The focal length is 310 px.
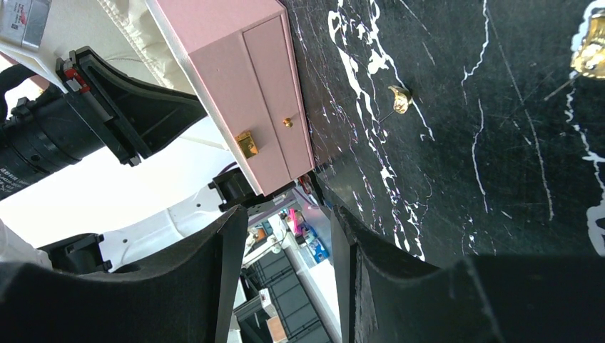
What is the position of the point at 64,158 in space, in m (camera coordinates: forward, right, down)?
(0.273, -0.213, -0.014)

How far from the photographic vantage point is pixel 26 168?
26.0cm

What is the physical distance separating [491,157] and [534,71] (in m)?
0.039

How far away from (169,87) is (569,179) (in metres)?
0.442

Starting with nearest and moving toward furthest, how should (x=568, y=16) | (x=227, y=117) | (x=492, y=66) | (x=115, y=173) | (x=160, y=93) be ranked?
(x=568, y=16)
(x=492, y=66)
(x=227, y=117)
(x=160, y=93)
(x=115, y=173)

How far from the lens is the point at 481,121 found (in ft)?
0.365

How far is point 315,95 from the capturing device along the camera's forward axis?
0.265m

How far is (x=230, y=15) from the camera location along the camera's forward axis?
0.225 meters

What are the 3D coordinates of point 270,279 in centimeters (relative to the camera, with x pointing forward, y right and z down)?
(277.7, -29.0, 93.6)

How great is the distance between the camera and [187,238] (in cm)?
9.8

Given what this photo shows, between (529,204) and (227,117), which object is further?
(227,117)

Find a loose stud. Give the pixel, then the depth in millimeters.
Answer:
[399, 98], 145 millimeters

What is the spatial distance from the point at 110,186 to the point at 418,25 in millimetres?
833

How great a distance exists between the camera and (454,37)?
0.337ft

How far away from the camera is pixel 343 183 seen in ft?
1.094

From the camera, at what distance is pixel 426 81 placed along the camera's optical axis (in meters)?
0.126

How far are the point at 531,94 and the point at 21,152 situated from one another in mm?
343

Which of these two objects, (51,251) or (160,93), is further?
(51,251)
